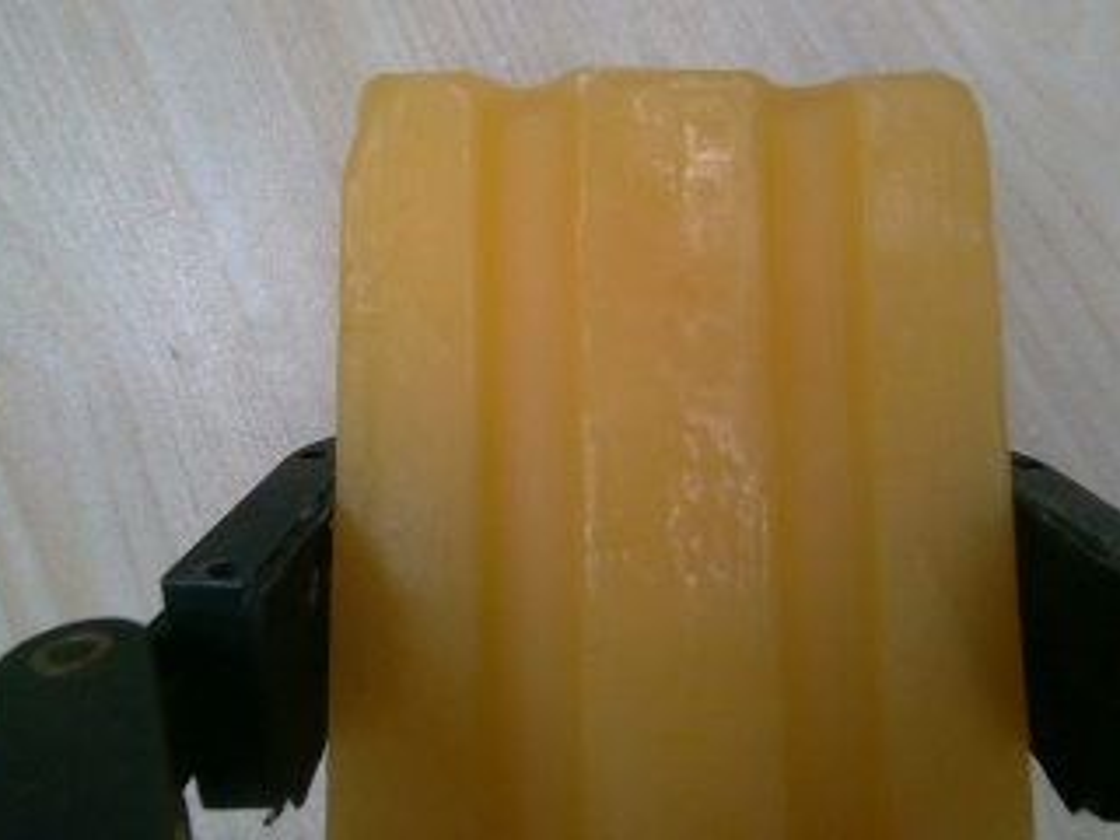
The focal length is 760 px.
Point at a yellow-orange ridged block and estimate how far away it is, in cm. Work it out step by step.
Pixel: (663, 435)
Endpoints: (337, 455), (1006, 455)
Size in the image = 1006 - 337 = 669 px
Physical size ≈ 6.5 cm
Distance = focal length * physical size / size in the image = 760 * 6.5 / 669 = 7.4 cm
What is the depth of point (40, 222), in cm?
11.2
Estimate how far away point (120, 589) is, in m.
0.107
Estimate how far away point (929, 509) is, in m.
0.073
